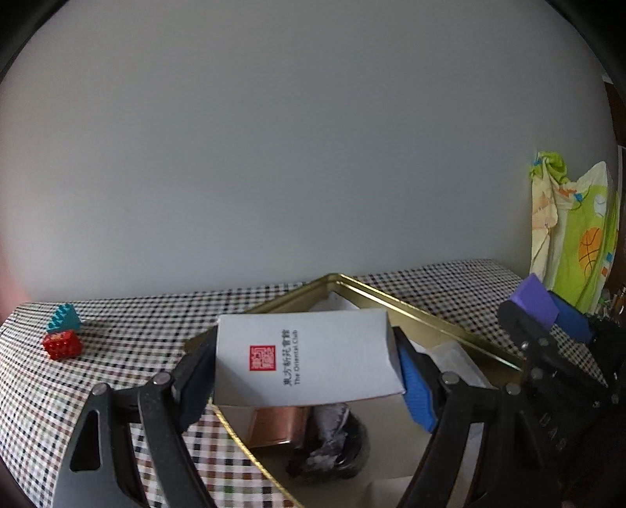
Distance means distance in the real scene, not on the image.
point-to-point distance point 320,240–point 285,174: 12.6 centimetres.
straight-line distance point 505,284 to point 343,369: 51.3 centimetres.
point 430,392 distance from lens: 6.9 centimetres.
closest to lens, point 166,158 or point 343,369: Point 343,369.
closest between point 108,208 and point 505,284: Point 108,208.
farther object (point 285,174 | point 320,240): Point 320,240.
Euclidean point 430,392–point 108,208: 47.4 centimetres.
